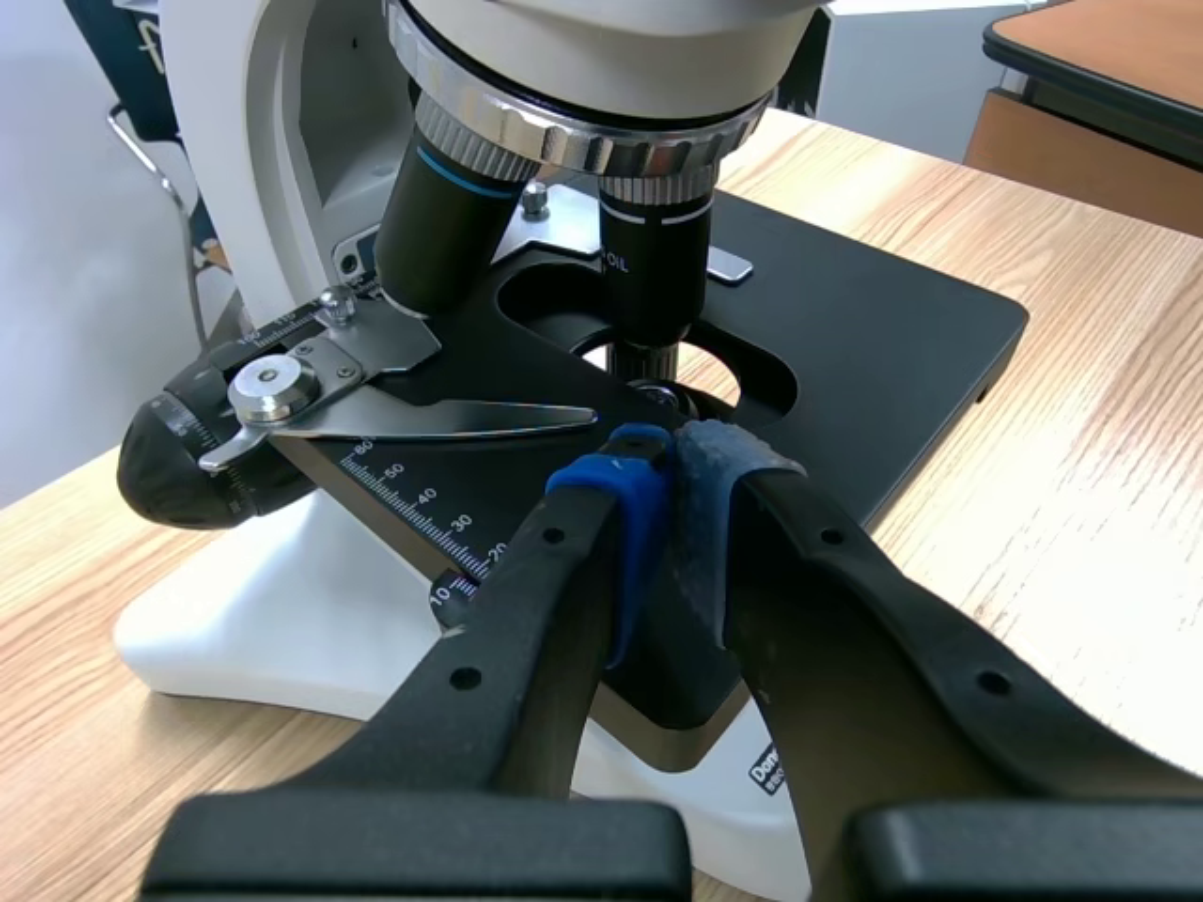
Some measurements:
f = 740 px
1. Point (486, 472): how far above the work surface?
approx. 0.184 meters
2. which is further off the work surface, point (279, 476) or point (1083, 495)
point (279, 476)
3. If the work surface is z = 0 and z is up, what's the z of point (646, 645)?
approx. 0.180 meters
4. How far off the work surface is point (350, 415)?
approx. 0.185 meters
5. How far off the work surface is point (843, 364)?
approx. 0.184 meters
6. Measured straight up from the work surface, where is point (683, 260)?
approx. 0.210 meters
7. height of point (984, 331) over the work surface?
approx. 0.184 meters
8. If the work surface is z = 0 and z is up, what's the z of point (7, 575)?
approx. 0.000 meters
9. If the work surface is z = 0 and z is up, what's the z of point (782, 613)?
approx. 0.205 meters
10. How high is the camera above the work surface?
approx. 0.290 meters
